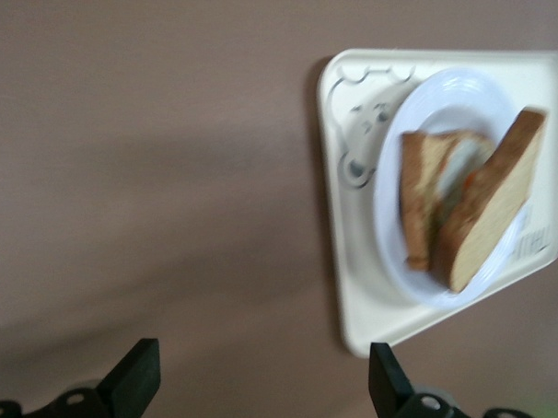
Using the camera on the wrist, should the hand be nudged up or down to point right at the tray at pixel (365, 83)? Up in the wrist-cam view.
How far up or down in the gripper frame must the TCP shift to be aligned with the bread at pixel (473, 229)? Estimate: 4.7 cm up.
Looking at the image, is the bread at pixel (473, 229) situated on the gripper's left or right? right
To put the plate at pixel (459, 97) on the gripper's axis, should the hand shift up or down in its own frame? Shift up.
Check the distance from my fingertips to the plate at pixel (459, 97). About 32.2 cm.
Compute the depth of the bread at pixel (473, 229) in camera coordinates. Close to 28.8 cm.
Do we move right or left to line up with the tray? I'm going with right.
